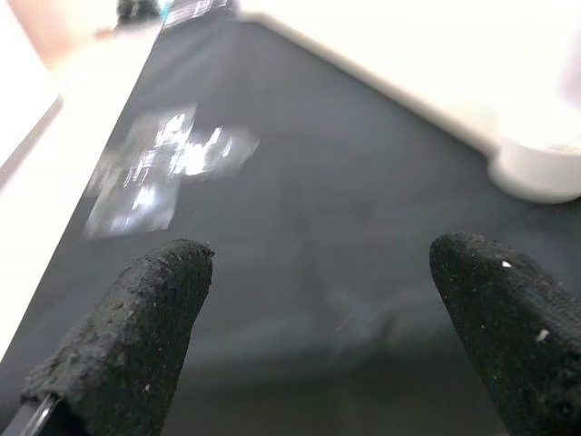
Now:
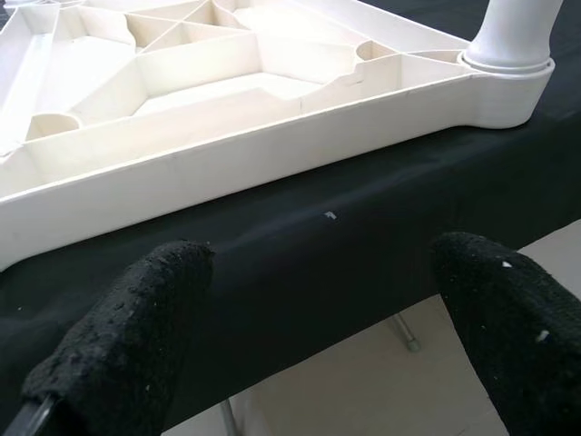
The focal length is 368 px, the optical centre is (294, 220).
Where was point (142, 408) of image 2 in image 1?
on the gripper
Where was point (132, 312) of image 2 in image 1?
on the gripper
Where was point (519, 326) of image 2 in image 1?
on the gripper
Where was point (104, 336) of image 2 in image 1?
on the gripper
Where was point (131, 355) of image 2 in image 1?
on the gripper
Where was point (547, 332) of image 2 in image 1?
on the gripper
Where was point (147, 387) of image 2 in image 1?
on the gripper
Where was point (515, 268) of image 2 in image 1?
on the gripper
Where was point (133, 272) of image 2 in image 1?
on the gripper
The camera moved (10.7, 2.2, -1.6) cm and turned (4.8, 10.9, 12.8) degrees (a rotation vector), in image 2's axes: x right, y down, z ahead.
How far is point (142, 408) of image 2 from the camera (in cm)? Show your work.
Match in image 1: it moves with the camera, so can't triangulate
Estimated depth ≈ 6.3 cm
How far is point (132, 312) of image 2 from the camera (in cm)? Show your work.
Match in image 1: it moves with the camera, so can't triangulate
Estimated depth ≈ 6.3 cm
